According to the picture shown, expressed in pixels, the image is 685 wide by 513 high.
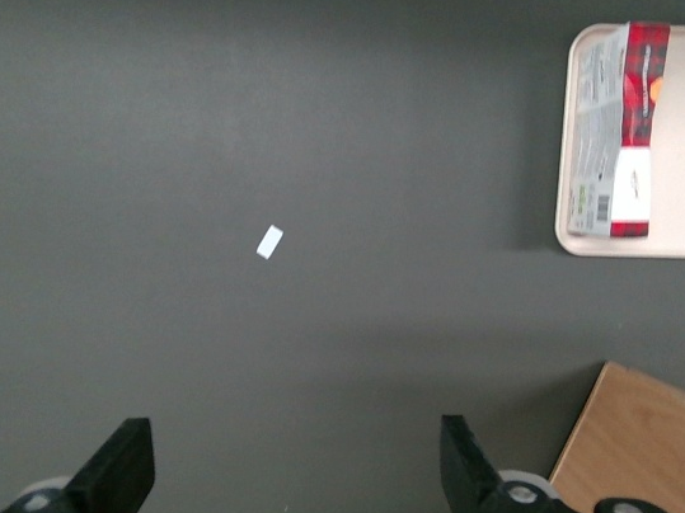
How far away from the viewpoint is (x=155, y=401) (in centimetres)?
62.1

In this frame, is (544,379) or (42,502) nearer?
(42,502)

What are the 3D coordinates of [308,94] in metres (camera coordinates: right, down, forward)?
(-0.041, -0.190, 0.581)

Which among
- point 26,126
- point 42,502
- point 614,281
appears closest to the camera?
point 42,502

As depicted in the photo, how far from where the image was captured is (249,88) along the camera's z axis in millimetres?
578

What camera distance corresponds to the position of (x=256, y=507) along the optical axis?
2.105 feet

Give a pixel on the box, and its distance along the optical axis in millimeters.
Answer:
(620,130), 494 millimeters

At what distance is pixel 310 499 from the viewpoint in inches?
25.29

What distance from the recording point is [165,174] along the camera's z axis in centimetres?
58.7

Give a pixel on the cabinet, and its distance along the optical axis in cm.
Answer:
(650,438), 51.7 cm

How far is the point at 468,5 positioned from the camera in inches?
22.64

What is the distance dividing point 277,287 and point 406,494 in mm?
322

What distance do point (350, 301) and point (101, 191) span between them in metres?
0.33

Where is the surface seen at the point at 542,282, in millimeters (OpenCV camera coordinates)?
(247, 33, 617)

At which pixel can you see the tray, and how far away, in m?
(581, 244), 0.611 m

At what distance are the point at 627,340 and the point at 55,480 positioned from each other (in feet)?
2.50

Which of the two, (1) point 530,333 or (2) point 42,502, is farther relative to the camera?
(1) point 530,333

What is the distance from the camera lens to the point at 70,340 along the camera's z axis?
23.95 inches

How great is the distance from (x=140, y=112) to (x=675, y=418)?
666mm

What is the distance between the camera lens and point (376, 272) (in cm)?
60.9
